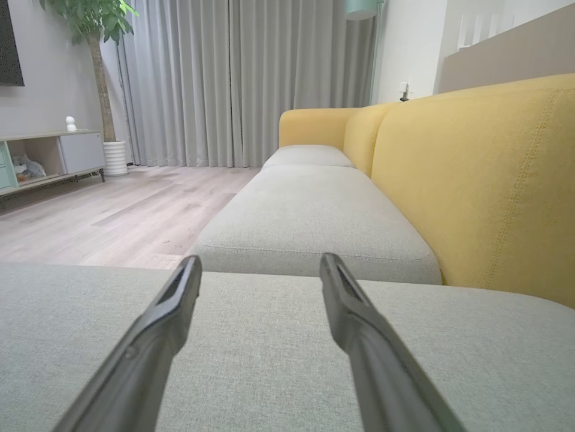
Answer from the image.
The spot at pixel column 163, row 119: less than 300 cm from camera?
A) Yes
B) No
B)

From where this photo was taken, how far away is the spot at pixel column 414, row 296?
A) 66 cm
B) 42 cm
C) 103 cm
B)

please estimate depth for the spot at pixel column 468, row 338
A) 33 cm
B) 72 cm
A)

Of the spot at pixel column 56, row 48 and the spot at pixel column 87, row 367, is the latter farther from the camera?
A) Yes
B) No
B)

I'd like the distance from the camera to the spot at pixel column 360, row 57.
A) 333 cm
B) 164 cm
A)

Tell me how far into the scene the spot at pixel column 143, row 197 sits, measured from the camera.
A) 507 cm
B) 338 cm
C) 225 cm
C)

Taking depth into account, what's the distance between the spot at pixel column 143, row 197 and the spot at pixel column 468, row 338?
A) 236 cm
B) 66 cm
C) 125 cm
A)

